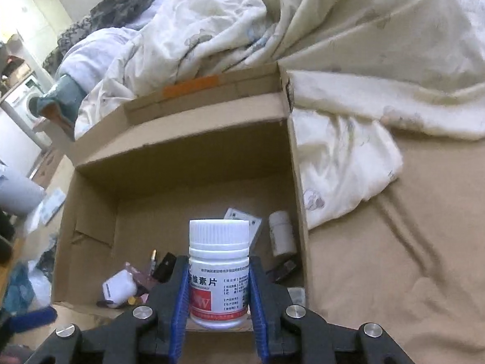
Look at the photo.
(1) What's the white pill bottle's width?
Solution: 0.026 m
